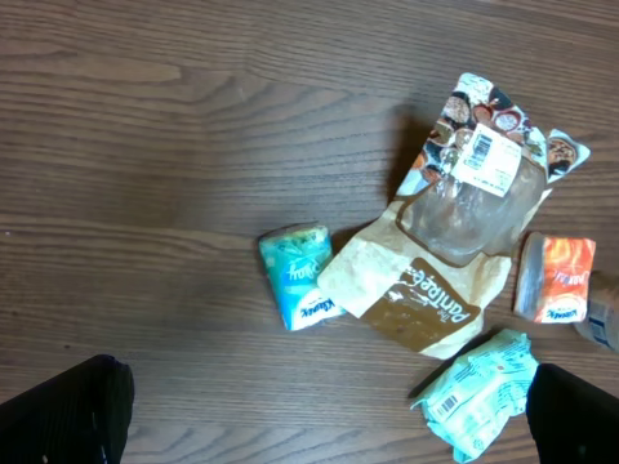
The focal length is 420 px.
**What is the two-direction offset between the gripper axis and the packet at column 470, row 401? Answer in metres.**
0.123 meters to the right, then 0.215 meters down

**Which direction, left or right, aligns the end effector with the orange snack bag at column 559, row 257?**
right

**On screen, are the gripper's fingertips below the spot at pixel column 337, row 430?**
no

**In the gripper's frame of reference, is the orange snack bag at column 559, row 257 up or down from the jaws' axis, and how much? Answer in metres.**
0.099 meters down

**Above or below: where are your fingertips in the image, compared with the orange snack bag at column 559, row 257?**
below

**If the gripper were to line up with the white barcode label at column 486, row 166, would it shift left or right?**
right

